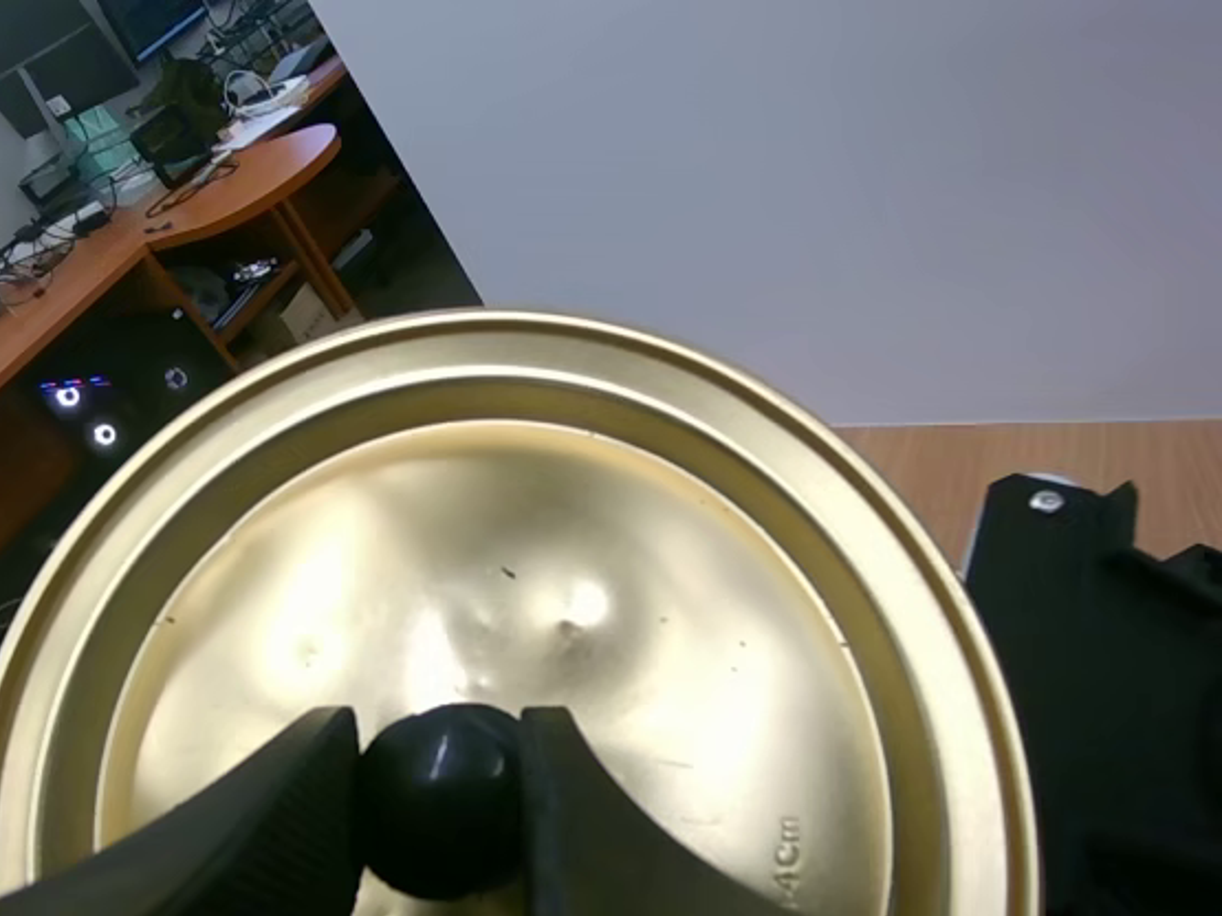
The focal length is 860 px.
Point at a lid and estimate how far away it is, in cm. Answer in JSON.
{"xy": [500, 507], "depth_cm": 15.0}
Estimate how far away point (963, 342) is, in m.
0.523
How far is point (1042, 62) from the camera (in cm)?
39.4
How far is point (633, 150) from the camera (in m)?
0.509
